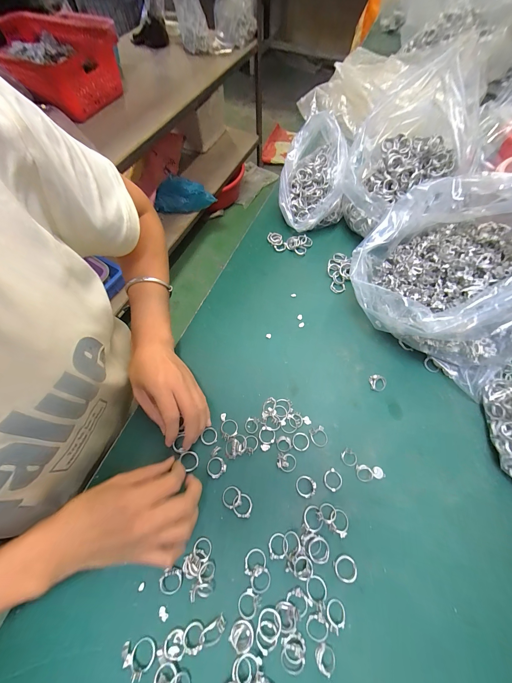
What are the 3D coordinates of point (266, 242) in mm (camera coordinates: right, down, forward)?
(18, -176, 436)

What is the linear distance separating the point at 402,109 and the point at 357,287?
0.269m

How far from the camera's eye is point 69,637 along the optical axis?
0.229 meters

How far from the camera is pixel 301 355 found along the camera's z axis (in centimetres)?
35.3

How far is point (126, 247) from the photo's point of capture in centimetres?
28.4

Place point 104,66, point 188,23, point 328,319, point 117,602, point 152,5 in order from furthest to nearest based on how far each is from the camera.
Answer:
point 152,5, point 188,23, point 104,66, point 328,319, point 117,602

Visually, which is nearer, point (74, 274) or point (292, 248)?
point (74, 274)

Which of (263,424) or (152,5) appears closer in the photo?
(263,424)

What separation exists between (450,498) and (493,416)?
0.115 metres

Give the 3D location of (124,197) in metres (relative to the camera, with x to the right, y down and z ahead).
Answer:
(-0.148, -0.161, 0.275)

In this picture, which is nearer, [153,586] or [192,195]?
[153,586]

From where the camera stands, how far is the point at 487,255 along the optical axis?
0.970 ft

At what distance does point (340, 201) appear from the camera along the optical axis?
1.326 feet

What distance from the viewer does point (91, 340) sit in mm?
215

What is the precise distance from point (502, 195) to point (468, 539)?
0.365m

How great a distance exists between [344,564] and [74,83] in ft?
4.825

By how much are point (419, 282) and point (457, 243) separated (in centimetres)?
6.4

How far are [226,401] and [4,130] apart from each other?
29.6cm

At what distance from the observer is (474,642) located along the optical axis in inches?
9.07

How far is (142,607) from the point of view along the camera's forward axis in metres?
0.238

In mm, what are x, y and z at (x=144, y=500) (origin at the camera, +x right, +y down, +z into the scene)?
(-98, 139, 214)

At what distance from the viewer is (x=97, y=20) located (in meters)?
0.777

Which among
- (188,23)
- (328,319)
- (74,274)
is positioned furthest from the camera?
(188,23)
